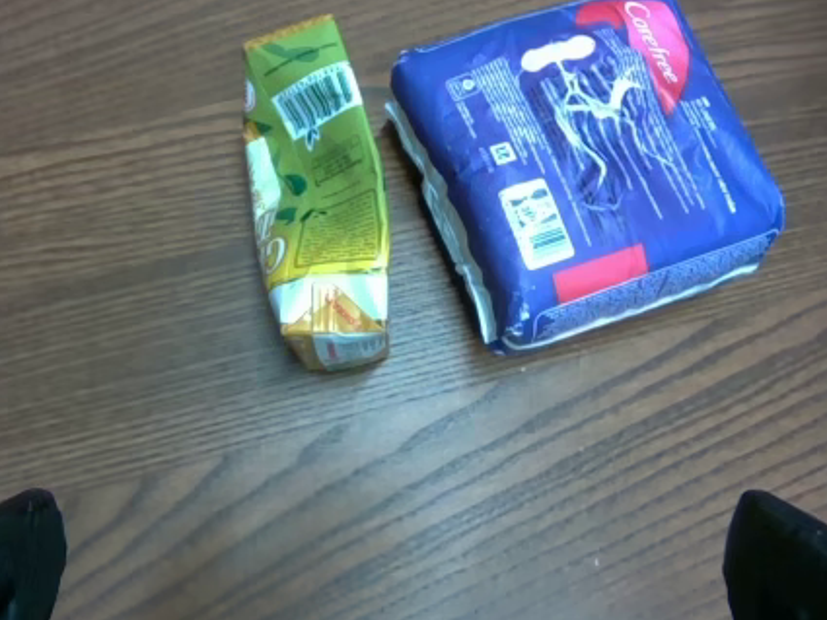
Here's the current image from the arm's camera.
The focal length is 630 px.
Printed on a clear overhead transparency and flipped over, which side of the white barcode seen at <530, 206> would the green packet seen at <314, 164> show up on, right or left? Return JSON. Answer: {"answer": "right"}
If something is placed just right of the white barcode in the picture, is it on the side of the white barcode that faces the green packet seen at <314, 164>? Return JSON. Answer: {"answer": "no"}
Which would hide a smaller part of the camera image when carried close to the lens, the white barcode or the green packet seen at <314, 164>? Return JSON. Answer: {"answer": "the white barcode"}
If the length of the green packet seen at <314, 164> is found by multiplying the length of the white barcode by some factor, would a factor bigger than 1 be wrong? Return JSON. Answer: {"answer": "no"}
